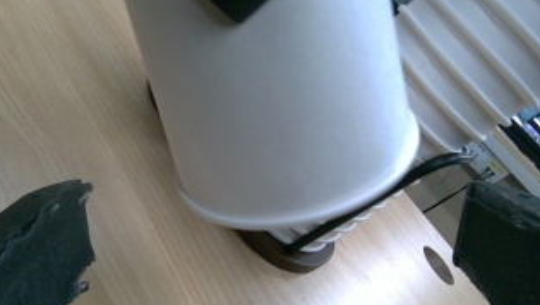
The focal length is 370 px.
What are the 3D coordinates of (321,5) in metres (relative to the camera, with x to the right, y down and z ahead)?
(0.010, -0.029, 0.077)

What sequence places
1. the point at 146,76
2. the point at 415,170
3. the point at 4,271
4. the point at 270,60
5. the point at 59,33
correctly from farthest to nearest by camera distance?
1. the point at 146,76
2. the point at 59,33
3. the point at 415,170
4. the point at 270,60
5. the point at 4,271

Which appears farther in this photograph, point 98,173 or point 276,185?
point 98,173

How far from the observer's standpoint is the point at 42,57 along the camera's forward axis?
0.228 m

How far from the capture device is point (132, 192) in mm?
205

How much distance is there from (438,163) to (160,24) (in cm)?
16.2

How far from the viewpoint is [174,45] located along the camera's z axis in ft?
0.265

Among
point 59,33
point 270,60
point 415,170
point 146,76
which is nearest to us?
point 270,60

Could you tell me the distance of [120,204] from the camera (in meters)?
0.194

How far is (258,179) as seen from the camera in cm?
9.2

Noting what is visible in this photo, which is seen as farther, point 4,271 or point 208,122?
point 208,122

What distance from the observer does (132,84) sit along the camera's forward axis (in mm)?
275

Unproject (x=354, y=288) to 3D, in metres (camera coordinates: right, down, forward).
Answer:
(0.065, 0.106, 0.291)

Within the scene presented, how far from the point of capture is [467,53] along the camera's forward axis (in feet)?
0.582

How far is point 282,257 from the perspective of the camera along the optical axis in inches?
9.44

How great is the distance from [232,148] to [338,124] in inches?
1.00

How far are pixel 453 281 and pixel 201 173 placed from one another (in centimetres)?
43.4

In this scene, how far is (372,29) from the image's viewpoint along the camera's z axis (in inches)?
3.39

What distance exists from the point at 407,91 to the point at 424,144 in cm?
3.0

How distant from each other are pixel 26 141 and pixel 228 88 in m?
0.152

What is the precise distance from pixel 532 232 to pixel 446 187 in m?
1.596

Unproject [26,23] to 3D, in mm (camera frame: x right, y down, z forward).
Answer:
(-163, -87, 240)

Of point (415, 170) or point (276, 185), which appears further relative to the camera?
point (415, 170)
